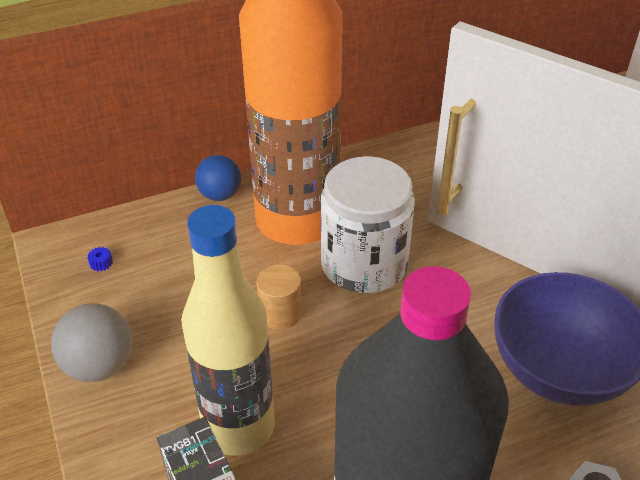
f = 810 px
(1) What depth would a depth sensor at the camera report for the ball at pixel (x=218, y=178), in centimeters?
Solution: 83.1 cm
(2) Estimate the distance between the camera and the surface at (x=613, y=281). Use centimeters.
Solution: 73.6 cm
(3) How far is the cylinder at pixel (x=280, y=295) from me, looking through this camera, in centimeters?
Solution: 70.8 cm
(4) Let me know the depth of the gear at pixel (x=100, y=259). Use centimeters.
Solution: 78.7 cm
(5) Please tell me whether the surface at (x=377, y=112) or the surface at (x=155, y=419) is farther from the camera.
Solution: the surface at (x=377, y=112)
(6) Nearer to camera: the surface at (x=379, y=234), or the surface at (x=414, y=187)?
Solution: the surface at (x=379, y=234)
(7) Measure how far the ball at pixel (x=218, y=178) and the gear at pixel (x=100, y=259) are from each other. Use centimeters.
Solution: 14.4 cm
